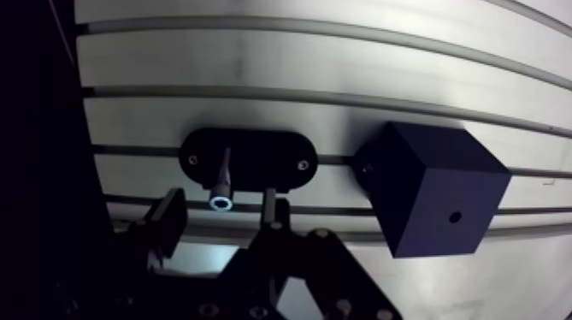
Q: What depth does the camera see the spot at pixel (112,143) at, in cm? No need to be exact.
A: 24
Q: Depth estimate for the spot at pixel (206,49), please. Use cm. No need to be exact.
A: 21
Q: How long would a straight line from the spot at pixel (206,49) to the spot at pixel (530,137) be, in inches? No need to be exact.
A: 12
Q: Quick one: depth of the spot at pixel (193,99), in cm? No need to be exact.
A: 23
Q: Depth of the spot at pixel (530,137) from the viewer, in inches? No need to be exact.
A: 10
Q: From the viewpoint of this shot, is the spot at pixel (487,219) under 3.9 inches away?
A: No
